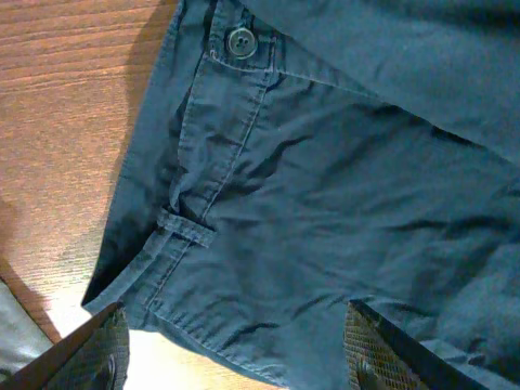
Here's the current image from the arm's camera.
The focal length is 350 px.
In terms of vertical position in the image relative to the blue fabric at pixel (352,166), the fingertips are further down.
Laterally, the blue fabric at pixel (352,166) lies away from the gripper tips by 70 mm right.
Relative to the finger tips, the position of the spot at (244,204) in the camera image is higher.
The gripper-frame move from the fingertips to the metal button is 2 mm right, 63 mm up and 123 mm forward.
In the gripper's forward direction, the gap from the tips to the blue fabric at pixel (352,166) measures 133 mm.
